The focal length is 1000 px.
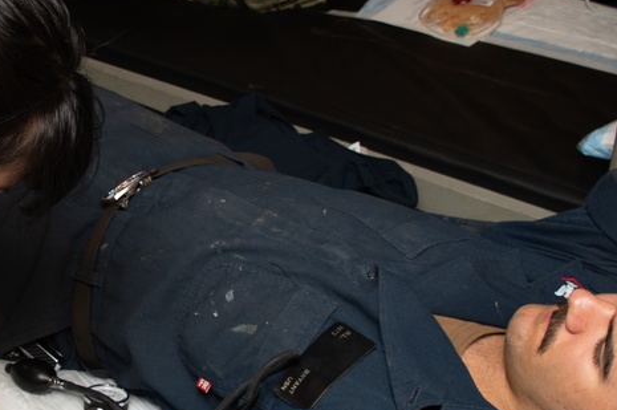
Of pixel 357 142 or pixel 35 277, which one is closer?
pixel 35 277

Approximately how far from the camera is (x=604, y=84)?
2537mm

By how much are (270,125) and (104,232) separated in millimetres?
722

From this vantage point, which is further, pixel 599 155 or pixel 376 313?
pixel 599 155

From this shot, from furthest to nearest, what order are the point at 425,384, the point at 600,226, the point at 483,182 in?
the point at 483,182, the point at 600,226, the point at 425,384

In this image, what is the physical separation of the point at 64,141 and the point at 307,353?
53 cm

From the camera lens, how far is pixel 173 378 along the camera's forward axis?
4.80 feet

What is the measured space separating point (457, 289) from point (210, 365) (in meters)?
0.41

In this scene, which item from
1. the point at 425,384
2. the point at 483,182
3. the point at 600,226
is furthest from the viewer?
the point at 483,182

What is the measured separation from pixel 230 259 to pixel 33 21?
0.63 metres

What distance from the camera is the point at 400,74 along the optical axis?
256 centimetres

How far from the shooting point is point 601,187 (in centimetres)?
176

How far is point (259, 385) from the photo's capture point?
134 centimetres

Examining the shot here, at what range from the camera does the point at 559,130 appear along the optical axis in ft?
7.73

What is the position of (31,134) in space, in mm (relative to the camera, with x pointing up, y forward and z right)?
(75, 1041, -292)

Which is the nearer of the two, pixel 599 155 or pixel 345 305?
pixel 345 305

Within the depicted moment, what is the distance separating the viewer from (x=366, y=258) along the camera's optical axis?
1573mm

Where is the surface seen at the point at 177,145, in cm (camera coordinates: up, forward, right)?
(11, 181, -24)

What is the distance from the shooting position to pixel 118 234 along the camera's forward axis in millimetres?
1615

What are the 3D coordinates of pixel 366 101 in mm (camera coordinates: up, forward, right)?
(242, 2440, 134)

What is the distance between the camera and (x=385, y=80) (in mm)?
2539

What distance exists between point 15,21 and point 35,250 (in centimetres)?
71

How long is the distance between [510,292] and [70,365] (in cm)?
72
